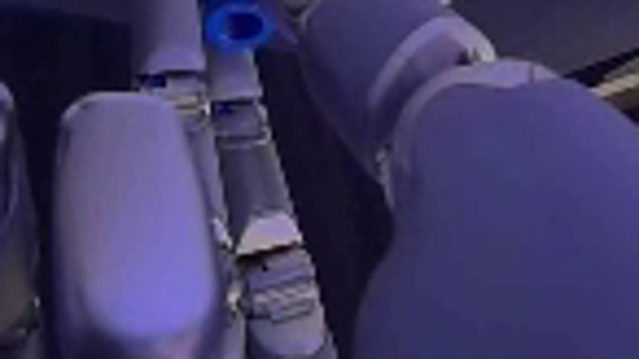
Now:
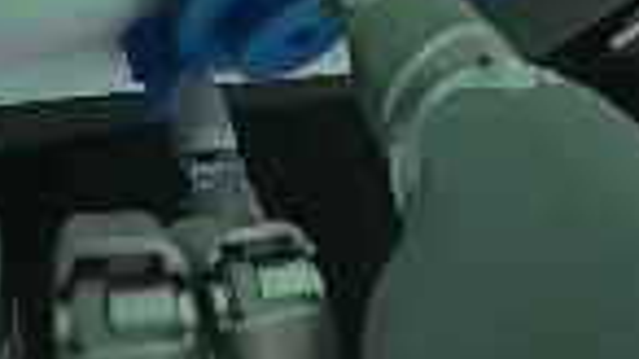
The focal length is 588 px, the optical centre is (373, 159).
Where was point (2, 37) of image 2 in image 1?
out of view
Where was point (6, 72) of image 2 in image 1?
out of view
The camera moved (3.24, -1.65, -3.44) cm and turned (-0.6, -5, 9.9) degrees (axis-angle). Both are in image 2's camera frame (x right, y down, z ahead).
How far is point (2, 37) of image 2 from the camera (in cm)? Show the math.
Match in image 1: out of view, so can't triangulate
Depth by eye: about 12.9 cm
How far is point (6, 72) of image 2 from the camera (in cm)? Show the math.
Match in image 1: out of view, so can't triangulate
Depth by eye: about 14.4 cm
